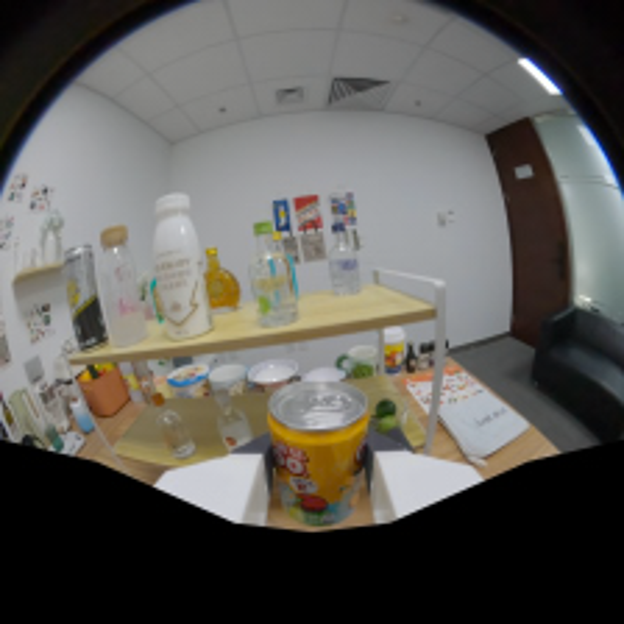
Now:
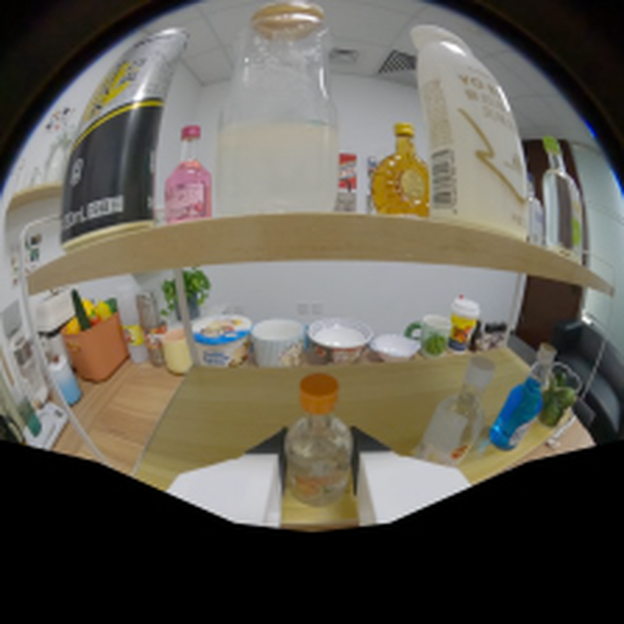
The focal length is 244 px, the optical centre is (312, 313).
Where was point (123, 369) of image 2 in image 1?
[126, 407]
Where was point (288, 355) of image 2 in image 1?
[232, 391]
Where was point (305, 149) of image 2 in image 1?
[125, 326]
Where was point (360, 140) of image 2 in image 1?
[320, 180]
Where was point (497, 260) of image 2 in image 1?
[157, 356]
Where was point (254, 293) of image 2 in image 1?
hidden
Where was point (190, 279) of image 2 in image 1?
hidden
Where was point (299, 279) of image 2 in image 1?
hidden
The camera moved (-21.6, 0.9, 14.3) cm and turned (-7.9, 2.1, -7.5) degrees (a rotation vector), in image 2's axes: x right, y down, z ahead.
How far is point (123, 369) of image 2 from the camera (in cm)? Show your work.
Same point in image 1: (126, 407)
Lens distortion: too large to triangulate
Depth by eye ≈ 50.6 cm
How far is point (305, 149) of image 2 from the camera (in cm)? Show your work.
Same point in image 1: (125, 326)
Lens distortion: too large to triangulate
Depth by eye ≈ 6.4 cm
